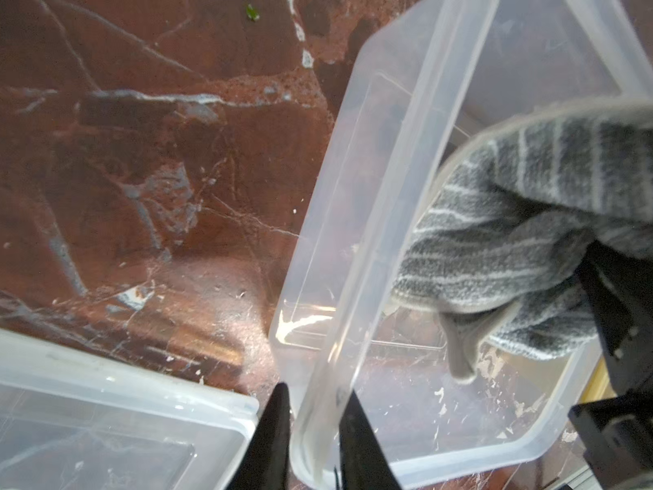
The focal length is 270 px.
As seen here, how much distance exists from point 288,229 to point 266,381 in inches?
3.26

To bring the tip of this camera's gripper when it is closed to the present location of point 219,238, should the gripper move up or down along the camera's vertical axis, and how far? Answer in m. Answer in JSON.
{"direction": "up", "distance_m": 0.053}

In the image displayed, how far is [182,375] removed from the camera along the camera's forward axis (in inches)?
5.17

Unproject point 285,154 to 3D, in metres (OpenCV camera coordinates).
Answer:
(-0.019, -0.039, 0.125)

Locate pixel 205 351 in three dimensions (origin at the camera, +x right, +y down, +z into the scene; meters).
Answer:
(-0.060, 0.049, 0.133)

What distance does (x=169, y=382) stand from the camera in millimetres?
129

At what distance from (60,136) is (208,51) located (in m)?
0.06

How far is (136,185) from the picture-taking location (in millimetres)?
103

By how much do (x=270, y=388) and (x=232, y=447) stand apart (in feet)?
0.13

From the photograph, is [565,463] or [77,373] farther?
[565,463]

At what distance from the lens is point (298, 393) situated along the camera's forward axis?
0.481 feet

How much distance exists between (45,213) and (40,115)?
3.1cm

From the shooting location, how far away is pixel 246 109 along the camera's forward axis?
113 millimetres

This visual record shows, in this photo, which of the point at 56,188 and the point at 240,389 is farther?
the point at 240,389

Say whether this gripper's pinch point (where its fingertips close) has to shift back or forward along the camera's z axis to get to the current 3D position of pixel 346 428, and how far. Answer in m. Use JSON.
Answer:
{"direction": "back", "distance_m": 0.021}

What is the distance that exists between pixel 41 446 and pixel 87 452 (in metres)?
0.02

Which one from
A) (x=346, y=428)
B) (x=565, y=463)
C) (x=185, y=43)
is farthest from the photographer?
(x=565, y=463)

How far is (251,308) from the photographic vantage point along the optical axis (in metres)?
0.14

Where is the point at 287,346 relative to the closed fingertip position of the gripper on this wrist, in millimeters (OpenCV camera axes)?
(-19, 1, 53)

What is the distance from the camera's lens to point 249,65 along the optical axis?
10.9cm

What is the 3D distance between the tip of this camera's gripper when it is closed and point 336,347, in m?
0.02

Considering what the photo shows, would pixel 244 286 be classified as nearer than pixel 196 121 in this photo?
No

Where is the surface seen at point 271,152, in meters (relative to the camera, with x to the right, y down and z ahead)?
(-0.025, -0.039, 0.122)

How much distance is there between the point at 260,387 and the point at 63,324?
0.09m

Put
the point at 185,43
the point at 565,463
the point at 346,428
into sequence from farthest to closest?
the point at 565,463, the point at 185,43, the point at 346,428

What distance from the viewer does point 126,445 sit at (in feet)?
0.42

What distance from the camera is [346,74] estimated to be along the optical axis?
128mm
